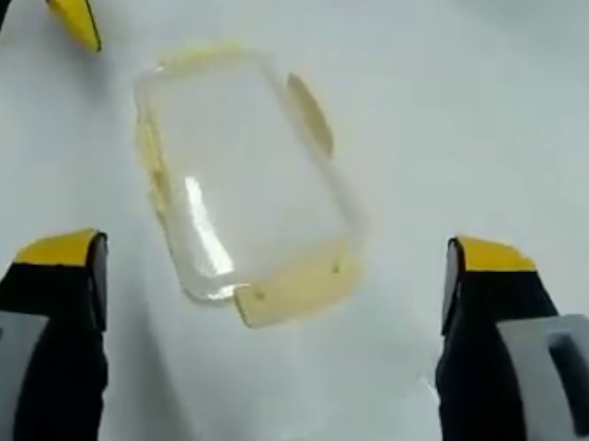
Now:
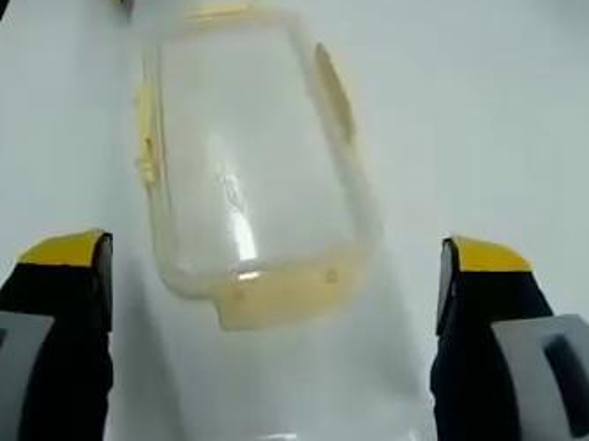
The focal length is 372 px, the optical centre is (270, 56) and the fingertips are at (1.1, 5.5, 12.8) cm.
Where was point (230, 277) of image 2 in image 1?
[244, 281]
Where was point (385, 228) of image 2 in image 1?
[374, 224]
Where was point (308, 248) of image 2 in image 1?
[308, 247]
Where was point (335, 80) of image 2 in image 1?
[313, 103]
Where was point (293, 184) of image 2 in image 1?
[286, 196]
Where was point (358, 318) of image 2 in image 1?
[363, 304]
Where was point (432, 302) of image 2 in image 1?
[437, 294]
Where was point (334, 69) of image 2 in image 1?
[310, 94]
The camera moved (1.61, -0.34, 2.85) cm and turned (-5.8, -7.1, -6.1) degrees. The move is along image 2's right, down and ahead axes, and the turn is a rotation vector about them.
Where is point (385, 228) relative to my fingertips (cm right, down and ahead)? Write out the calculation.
In image 1: (374, 224)
Lens distortion: large, but it mostly cancels out here
Corrected for the turn = (374, 224) rotated by (5.8, 7.1, 6.1) degrees = (403, 198)
Parallax in y = 198 − 228 = -30 px
Pixels from centre = 198 − 56 = 142 px
Depth = (focal length × move down − pixels from centre × move ahead) / parallax = (372 × (-0.34) − 142 × 2.85) / (-30) = (-126.48 − 404.7) / (-30) = -531.18 / (-30) = 17.7 cm
Right of the camera ≈ 6.2 cm
Down from the camera ≈ 9.2 cm
Offset = (right, down, depth) − fingertips = (6.2, 9.2, 17.7) − (1.1, 5.5, 12.8) = (5.1, 3.7, 4.9) cm
If I closed now, would that point be between the fingertips? no
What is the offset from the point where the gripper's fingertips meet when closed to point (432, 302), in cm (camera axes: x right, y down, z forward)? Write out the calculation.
In image 1: (437, 294)
Lens distortion: too large to triangulate
Depth by eye ≈ 14.3 cm
Right of the camera ≈ 8.1 cm
Down from the camera ≈ 12.3 cm
Offset = (right, down, depth) − fingertips = (8.1, 12.3, 14.3) − (1.1, 5.5, 12.8) = (7.0, 6.8, 1.5) cm
If I closed now, would that point be between the fingertips? no
